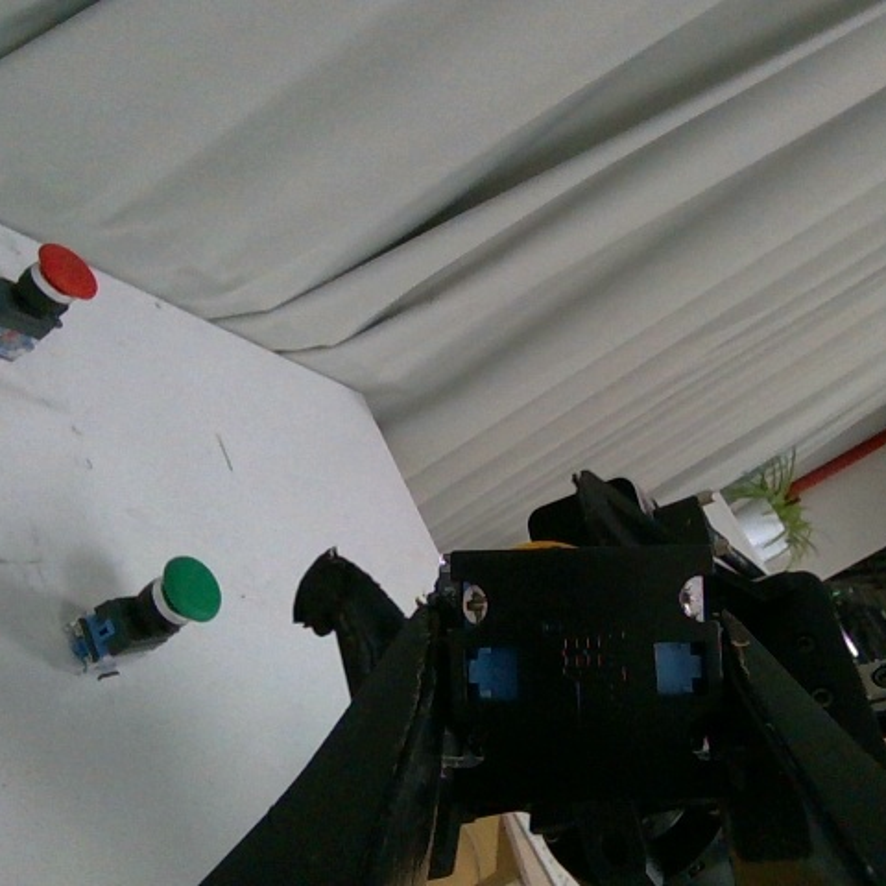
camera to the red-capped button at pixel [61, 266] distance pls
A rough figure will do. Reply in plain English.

In camera coordinates, the red-capped button at pixel [61, 266] has a depth of 435 millimeters.

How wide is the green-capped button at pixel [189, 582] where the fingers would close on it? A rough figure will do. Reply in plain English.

The estimated width of the green-capped button at pixel [189, 582] is 30 millimeters.

